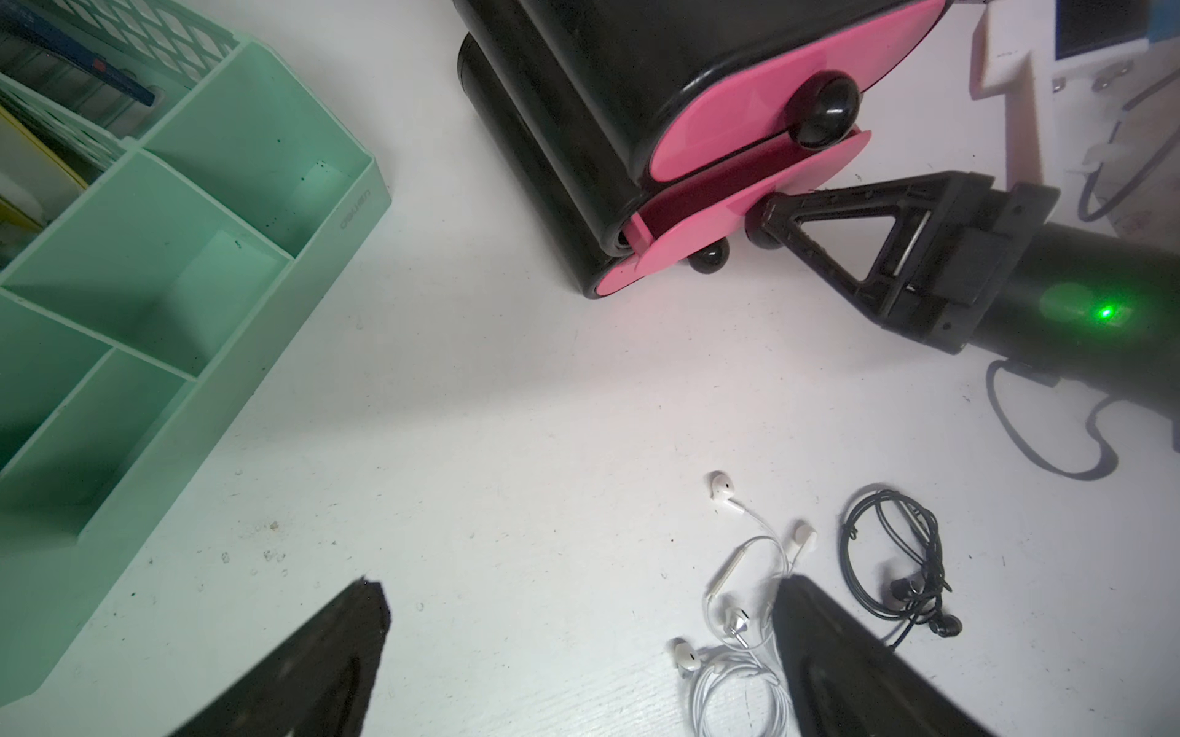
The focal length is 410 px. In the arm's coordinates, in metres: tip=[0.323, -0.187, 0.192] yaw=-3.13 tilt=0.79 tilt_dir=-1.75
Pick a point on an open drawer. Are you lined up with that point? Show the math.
Open drawer: pixel (721, 205)
Where the gripper would land if it went straight down: (531, 537)
Error right in the picture: about 0.090 m
Error up in the picture: about 0.163 m
Picture right, in the arm's axes = (cos(yaw), sin(yaw)) = (cos(-3.13), sin(-3.13)) = (-1.000, -0.012)
Picture up, in the arm's axes = (-sin(yaw), cos(yaw)) = (0.012, -1.000)
Move = error right * picture right + error up * picture up = 0.090 * (-1.000, -0.012) + 0.163 * (0.012, -1.000) = (-0.088, -0.164) m
Target = tip + move = (0.323, -0.187) + (-0.088, -0.164) = (0.235, -0.351) m
Length of the move = sqrt((-0.088)^2 + (-0.164)^2) = 0.186 m
Lined up (within 0.02 m)? 0.186 >= 0.02, so no
